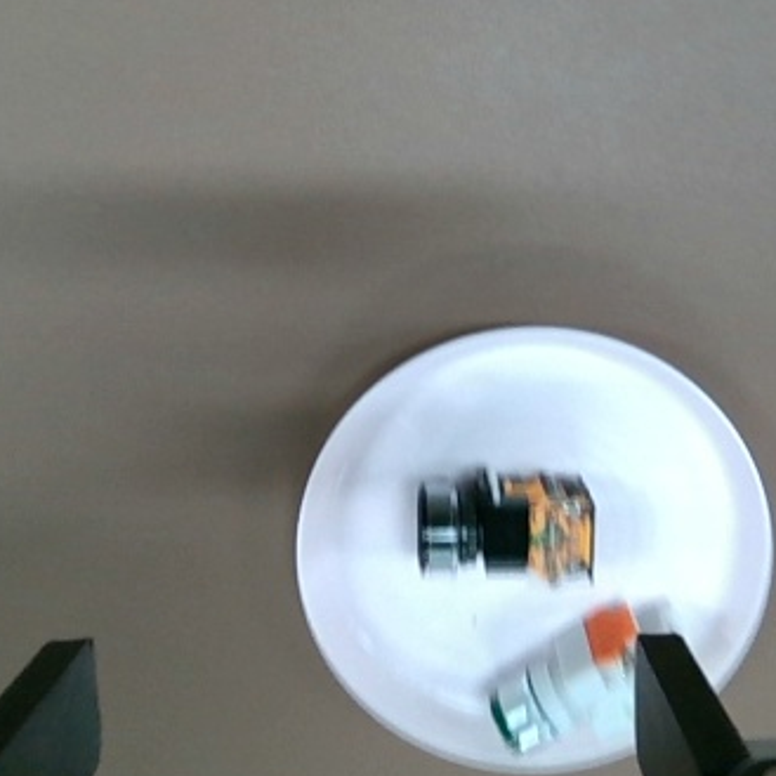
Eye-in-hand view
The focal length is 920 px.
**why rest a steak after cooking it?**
Resting helps the meat hold on to its juices when it's cut.

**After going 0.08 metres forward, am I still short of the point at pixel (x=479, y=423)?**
Yes.

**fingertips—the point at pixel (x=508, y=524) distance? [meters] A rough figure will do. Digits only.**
0.18

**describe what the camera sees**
A round white plate on a grey-brown surface holds two small objects, one black and orange and one white with an orange patch, with dark gripper fingers at the bottom edge.

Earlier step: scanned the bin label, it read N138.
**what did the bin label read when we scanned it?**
The bin label read N138.

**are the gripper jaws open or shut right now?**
open

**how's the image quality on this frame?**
It's soft and blurry, with the items showing motion blur.

